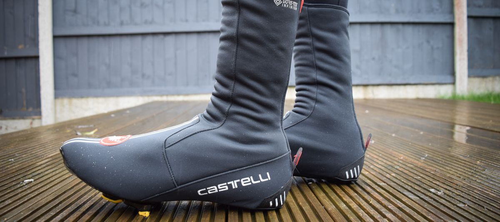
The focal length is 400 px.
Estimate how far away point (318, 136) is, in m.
0.611
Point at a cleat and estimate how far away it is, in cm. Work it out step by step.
Position in the image: (141, 207)
Edges: (123, 201), (150, 211)
Span in the image = √((150 - 123)² + (211 - 201)²) = 29 px
True span ≈ 3.6 cm
Distance = focal length · true span / span in the image = 400 · 3.6 / 29 = 49.7 cm
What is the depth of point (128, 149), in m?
0.507
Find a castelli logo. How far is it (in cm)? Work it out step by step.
Position in the image: (114, 140)
Edges: (99, 142), (131, 136)
Span in the image = √((131 - 99)² + (142 - 136)²) = 33 px
True span ≈ 4.3 cm
Distance = focal length · true span / span in the image = 400 · 4.3 / 33 = 52.1 cm
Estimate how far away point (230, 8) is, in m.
0.504
